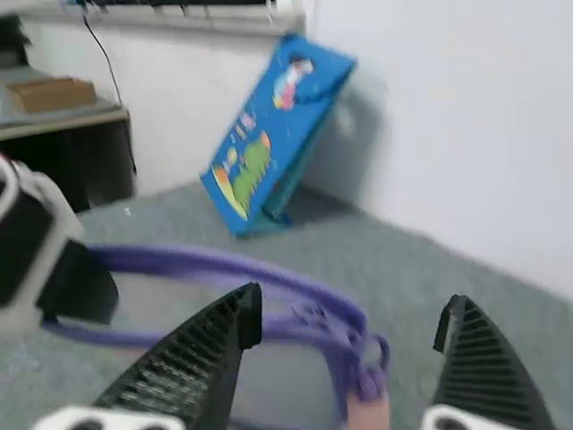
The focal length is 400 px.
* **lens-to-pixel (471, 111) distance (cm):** 44.4
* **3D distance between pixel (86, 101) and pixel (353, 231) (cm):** 102.1
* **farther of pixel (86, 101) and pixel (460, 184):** pixel (86, 101)
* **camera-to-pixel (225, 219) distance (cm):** 54.4
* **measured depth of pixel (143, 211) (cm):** 58.8
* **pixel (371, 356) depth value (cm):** 35.8
